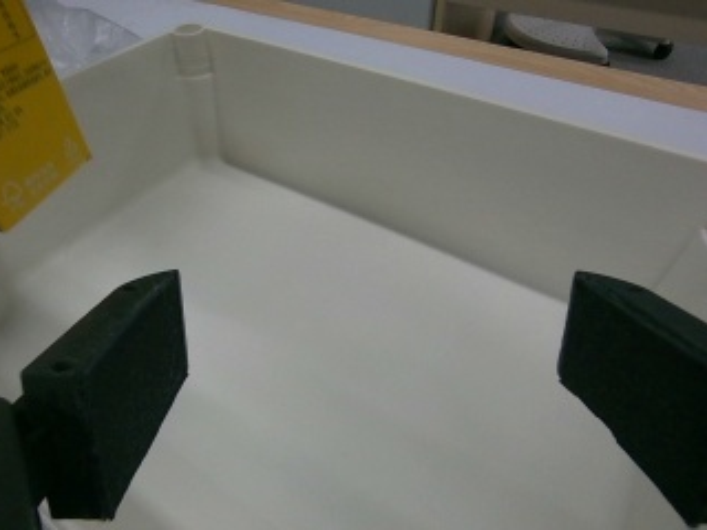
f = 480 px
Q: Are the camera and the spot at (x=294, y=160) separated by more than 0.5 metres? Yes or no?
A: No.
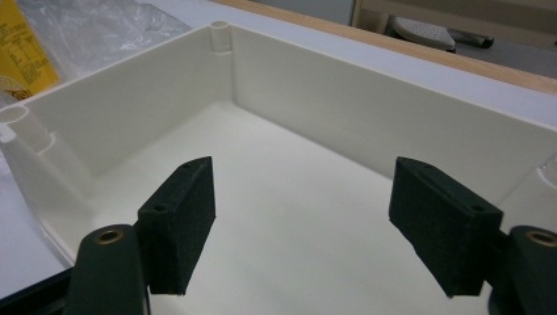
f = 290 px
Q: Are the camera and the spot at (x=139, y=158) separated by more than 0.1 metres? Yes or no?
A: Yes.
